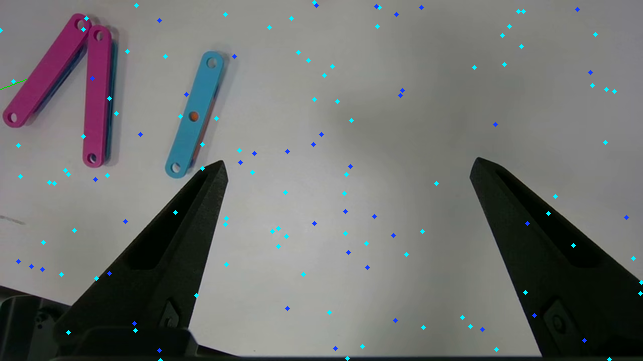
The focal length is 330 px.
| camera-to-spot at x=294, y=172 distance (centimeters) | 30 |
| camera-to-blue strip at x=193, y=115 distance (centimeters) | 30 |
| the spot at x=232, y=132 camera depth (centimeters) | 30 |
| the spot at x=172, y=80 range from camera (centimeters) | 30 |
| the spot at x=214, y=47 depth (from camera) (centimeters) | 30 |
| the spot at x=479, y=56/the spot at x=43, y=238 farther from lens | spot at x=43, y=238 |
